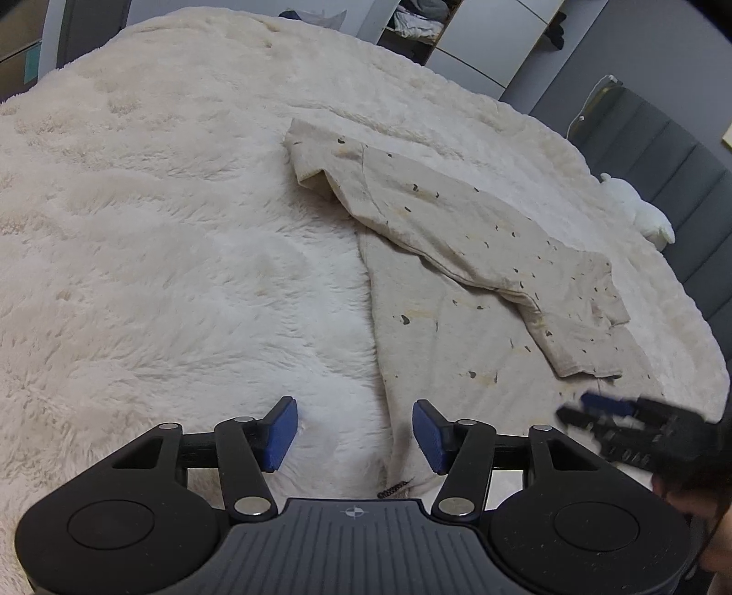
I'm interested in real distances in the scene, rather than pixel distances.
point-to-point distance the point at (438, 460)–the point at (157, 208):
23.1 cm
depth to the point at (441, 281):
28.3 cm
farther target (the point at (158, 180), the point at (226, 352)):
the point at (158, 180)
